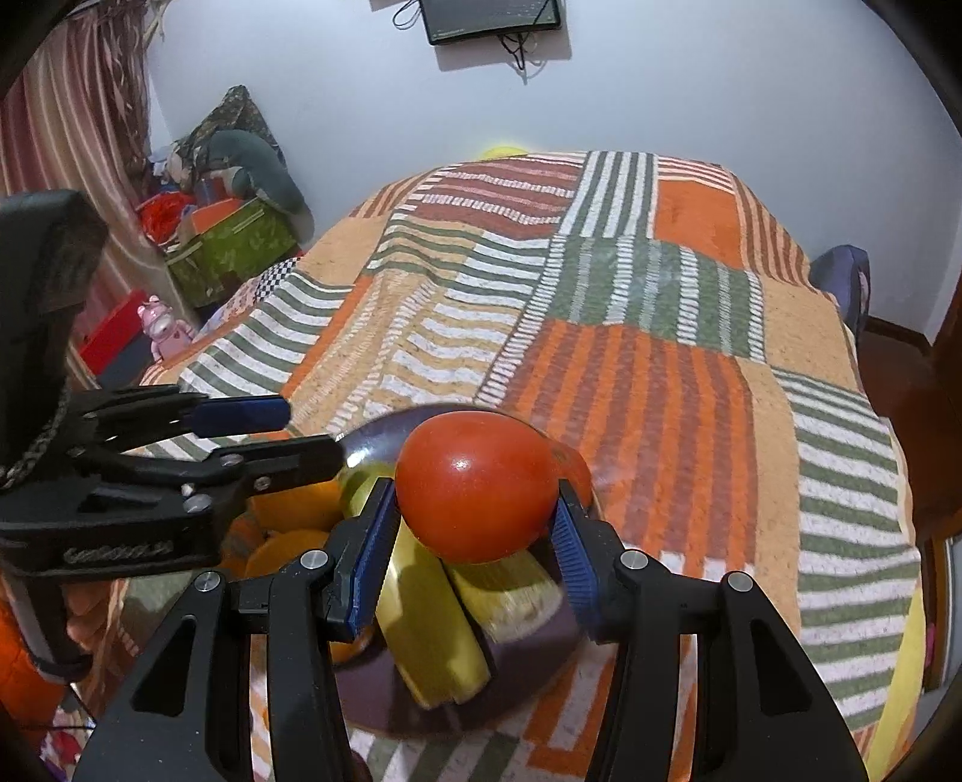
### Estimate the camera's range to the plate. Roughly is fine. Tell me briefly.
Maybe 0.23 m.

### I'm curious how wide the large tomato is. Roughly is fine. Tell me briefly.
Around 0.05 m across.

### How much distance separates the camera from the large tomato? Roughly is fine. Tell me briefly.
I'd say 0.09 m.

